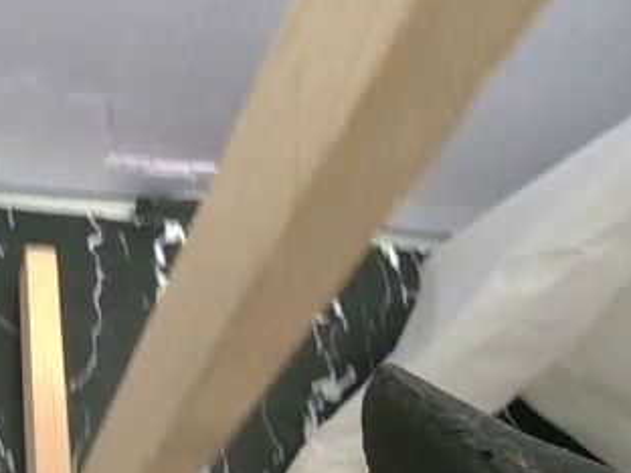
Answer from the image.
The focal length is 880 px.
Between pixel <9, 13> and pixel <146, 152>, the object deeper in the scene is pixel <146, 152>.
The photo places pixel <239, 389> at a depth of 139 mm.
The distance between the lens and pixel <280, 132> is 109 mm.
